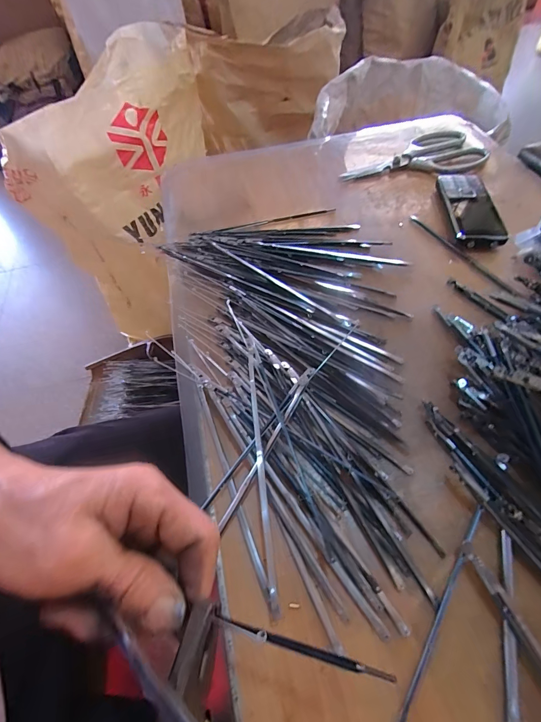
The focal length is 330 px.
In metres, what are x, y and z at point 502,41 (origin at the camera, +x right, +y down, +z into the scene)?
(0.997, -1.372, 1.433)

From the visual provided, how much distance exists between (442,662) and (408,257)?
13.27 inches

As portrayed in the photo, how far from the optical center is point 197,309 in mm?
335

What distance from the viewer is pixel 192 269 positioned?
35.9 centimetres

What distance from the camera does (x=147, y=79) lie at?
645mm

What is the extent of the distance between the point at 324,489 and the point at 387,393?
0.094 metres

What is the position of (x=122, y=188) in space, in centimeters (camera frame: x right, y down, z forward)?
(-29.2, -34.0, 66.0)

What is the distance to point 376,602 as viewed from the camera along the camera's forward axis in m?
0.201

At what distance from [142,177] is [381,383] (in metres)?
0.650

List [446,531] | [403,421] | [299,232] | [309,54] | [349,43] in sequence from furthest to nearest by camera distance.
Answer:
[349,43], [309,54], [299,232], [403,421], [446,531]

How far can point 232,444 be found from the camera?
260mm

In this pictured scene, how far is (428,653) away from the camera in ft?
0.619

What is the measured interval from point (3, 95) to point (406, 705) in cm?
265.9

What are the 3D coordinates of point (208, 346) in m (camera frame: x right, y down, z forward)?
(-0.058, -0.013, 0.311)

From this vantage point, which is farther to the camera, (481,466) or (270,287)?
(270,287)

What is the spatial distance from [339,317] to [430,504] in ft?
0.573

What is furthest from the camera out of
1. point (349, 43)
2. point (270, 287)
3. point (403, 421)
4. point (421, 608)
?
point (349, 43)

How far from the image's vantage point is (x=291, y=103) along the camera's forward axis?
2.547 feet

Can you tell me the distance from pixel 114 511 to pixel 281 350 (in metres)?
0.185

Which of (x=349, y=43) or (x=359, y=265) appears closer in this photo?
(x=359, y=265)

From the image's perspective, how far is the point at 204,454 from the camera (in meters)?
0.257

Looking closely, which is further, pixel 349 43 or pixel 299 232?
pixel 349 43

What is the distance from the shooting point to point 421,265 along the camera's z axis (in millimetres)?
357
